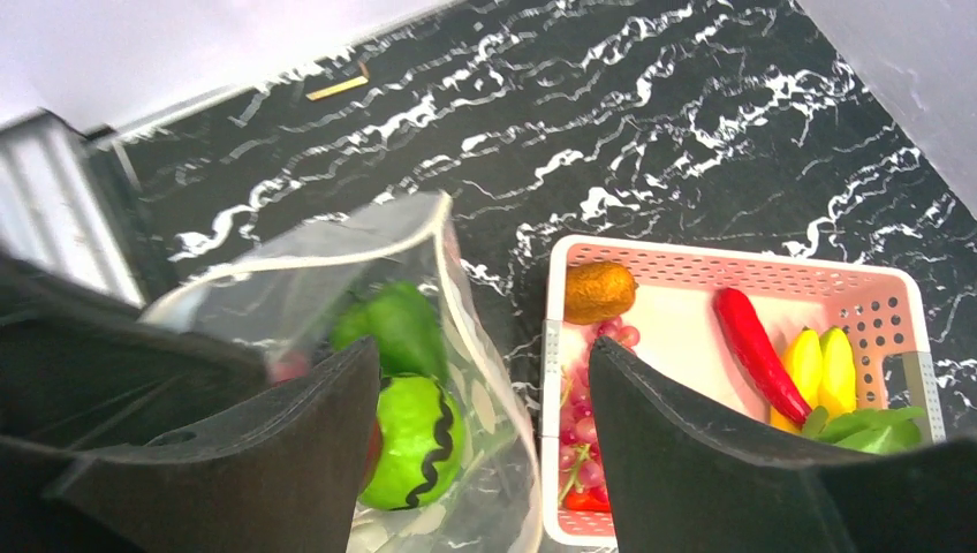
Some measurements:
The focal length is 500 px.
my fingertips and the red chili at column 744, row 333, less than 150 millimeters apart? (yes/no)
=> No.
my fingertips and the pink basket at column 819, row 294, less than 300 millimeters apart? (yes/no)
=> No.
